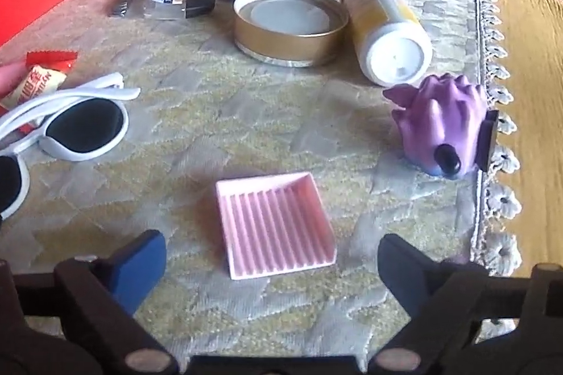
Suppose the planner flips the frame vertically. Which side, left or right, holds the purple toy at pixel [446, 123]?
Answer:
Right
After rotating the photo 90 degrees clockwise, is the purple toy lower or higher than the pink ridged block at pixel [276, 223]?
Answer:
Lower
If each object's y is its pixel distance from the top edge of the image, which is farther from zero, the purple toy or the pink ridged block at pixel [276, 223]?
Answer:
The pink ridged block
